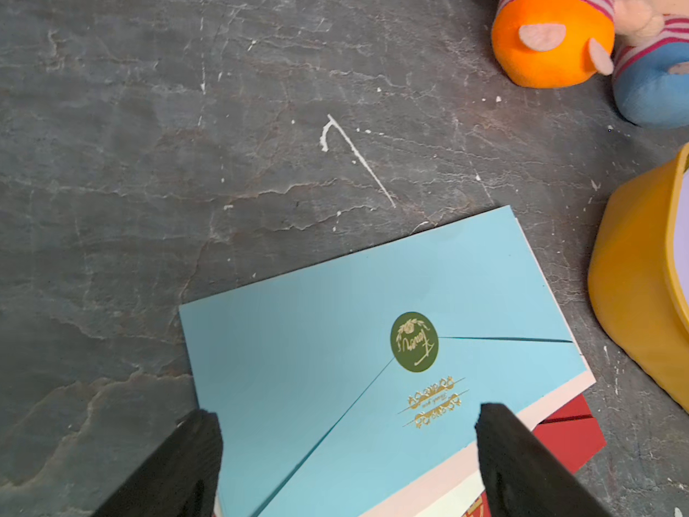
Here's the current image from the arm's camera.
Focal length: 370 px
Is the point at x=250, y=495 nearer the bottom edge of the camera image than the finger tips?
yes
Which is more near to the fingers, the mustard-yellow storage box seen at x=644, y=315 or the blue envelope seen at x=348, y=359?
the blue envelope
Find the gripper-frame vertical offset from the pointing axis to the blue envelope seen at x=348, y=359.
down 0.061 m
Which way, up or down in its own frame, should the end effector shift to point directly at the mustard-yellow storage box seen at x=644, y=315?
down
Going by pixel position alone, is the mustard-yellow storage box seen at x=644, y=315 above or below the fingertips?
above
